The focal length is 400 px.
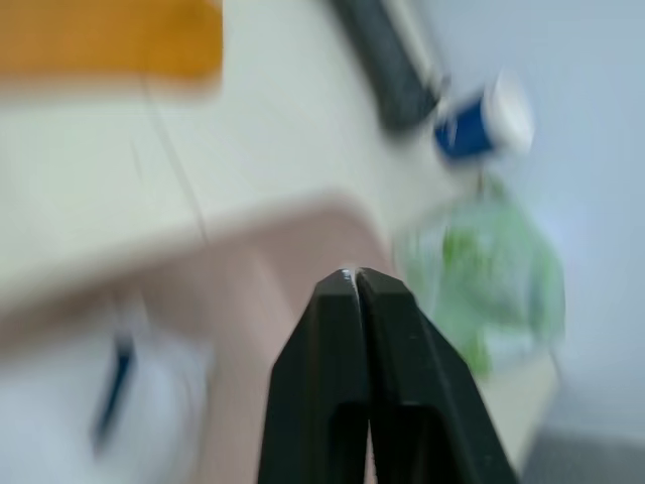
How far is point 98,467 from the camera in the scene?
17.8 cm

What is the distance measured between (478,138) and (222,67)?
26.9 centimetres

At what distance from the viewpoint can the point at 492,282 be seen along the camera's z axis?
337mm

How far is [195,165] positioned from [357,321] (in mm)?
221

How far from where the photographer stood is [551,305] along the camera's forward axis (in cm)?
36.9

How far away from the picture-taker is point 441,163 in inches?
18.50

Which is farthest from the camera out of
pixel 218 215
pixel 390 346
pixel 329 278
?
pixel 218 215

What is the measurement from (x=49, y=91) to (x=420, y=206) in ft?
1.11

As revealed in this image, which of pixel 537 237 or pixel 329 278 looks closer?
pixel 329 278

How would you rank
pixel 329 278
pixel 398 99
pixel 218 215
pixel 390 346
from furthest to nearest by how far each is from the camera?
pixel 398 99
pixel 218 215
pixel 329 278
pixel 390 346

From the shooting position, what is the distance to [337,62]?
39.7cm

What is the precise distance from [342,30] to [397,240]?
0.715ft

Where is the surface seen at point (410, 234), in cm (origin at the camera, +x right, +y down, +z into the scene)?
(9.2, -0.7, 40.3)

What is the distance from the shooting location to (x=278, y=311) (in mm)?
268

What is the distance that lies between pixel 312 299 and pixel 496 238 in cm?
33.2

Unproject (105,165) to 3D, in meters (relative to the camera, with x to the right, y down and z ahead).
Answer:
(-0.124, -0.043, 0.225)

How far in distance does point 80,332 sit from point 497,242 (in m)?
0.33

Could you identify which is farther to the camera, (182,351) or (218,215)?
(218,215)

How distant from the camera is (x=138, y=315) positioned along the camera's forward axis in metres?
0.21

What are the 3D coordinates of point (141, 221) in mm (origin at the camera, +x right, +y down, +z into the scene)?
(-105, -12, 230)

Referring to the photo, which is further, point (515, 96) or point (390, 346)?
point (515, 96)

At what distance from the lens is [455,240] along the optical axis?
34.9cm

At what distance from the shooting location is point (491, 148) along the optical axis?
1.334ft
